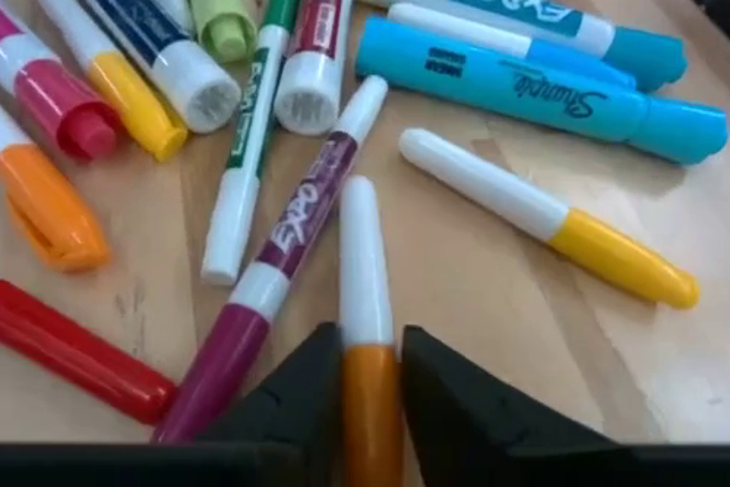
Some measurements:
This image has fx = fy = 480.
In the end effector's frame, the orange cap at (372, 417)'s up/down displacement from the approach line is 0.3 cm down.
